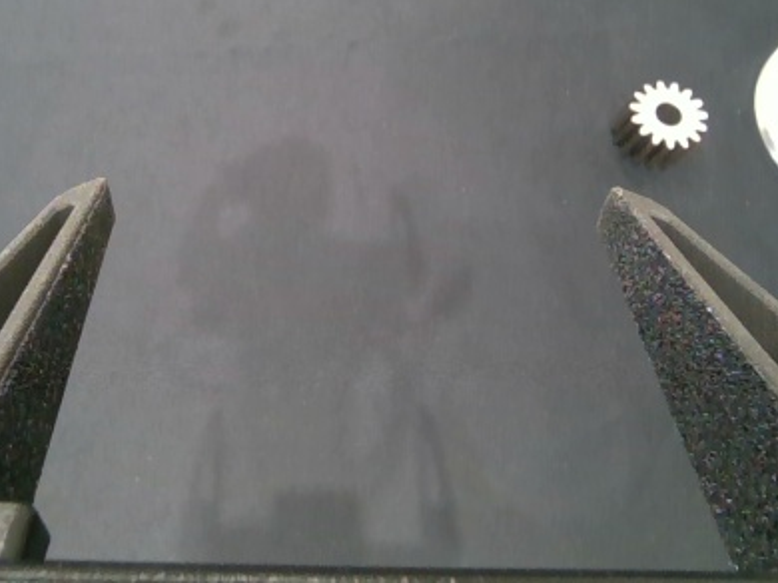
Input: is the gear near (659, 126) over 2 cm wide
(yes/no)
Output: Yes
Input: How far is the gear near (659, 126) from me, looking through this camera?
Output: 35.6 cm or so.
